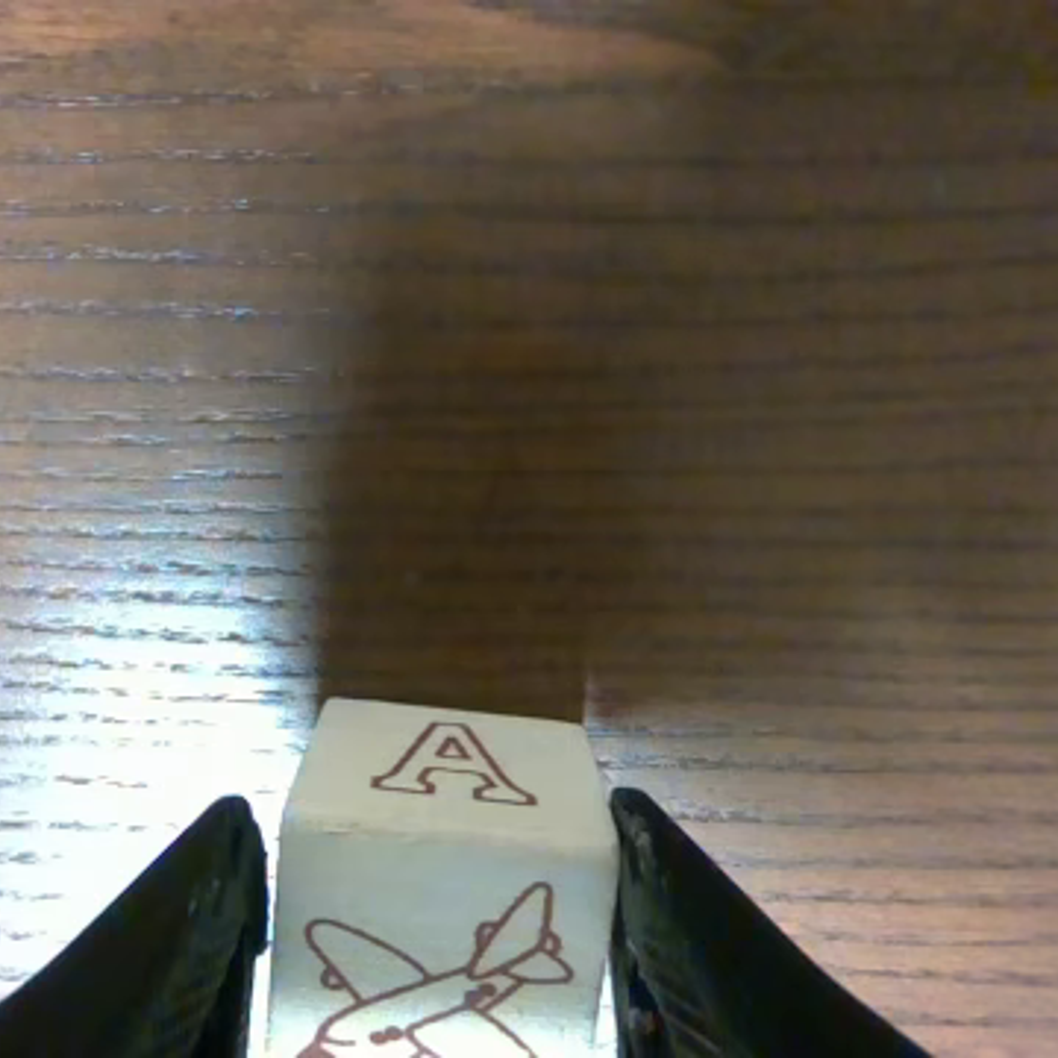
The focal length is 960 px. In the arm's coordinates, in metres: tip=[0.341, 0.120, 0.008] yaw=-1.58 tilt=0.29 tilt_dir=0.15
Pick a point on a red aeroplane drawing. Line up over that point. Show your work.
Red aeroplane drawing: pixel (418, 1015)
Spot straight below the gripper: (412, 875)
Offset right in the image ≈ 0.001 m
Offset up in the image ≈ -0.006 m
Image right, in the arm's axes = (cos(yaw), sin(yaw)) = (cos(-1.58), sin(-1.58)) = (-0.009, -1.000)
Image up, in the arm's axes = (-sin(yaw), cos(yaw)) = (1.000, -0.009)
Move = offset right · image right + offset up · image up = 0.001 · (-0.009, -1.000) + (-0.006) · (1.000, -0.009) = (-0.006, -0.001) m
Target = tip + move = (0.341, 0.120) + (-0.006, -0.001) = (0.335, 0.119) m
Distance to move = √((-0.006)² + (-0.001)²) = 0.006 m
Lined up to begin with (within 0.02 m)? 0.006 < 0.02, so yes
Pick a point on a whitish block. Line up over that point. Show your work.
Whitish block: pixel (445, 833)
Spot straight below the gripper: (412, 875)
Offset right in the image ≈ 0.004 m
Offset up in the image ≈ 0.011 m
Image right, in the arm's axes = (cos(yaw), sin(yaw)) = (cos(-1.58), sin(-1.58)) = (-0.009, -1.000)
Image up, in the arm's axes = (-sin(yaw), cos(yaw)) = (1.000, -0.009)
Move = offset right · image right + offset up · image up = 0.004 · (-0.009, -1.000) + 0.011 · (1.000, -0.009) = (0.011, -0.004) m
Target = tip + move = (0.341, 0.120) + (0.011, -0.004) = (0.352, 0.116) m
Distance to move = √(0.011² + (-0.004)²) = 0.012 m
Lined up to begin with (within 0.02 m)? 0.012 < 0.02, so yes
